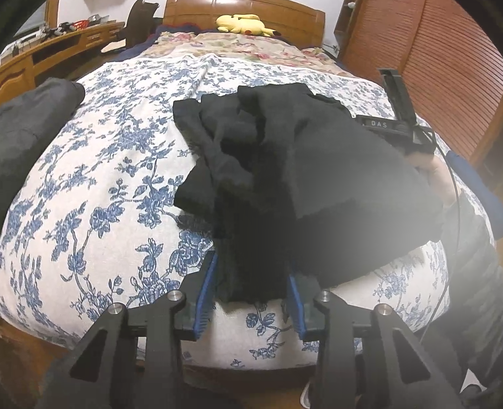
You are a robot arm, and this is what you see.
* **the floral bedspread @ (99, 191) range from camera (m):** 0.14
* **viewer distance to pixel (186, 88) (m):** 0.34
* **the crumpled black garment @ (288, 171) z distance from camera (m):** 0.09
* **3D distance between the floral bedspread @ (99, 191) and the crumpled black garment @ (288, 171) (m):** 0.15
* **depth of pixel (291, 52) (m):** 1.08
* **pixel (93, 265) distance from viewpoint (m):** 0.10
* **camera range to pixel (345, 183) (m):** 0.09
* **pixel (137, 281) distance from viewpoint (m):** 0.10
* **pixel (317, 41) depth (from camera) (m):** 1.32
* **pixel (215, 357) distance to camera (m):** 0.09
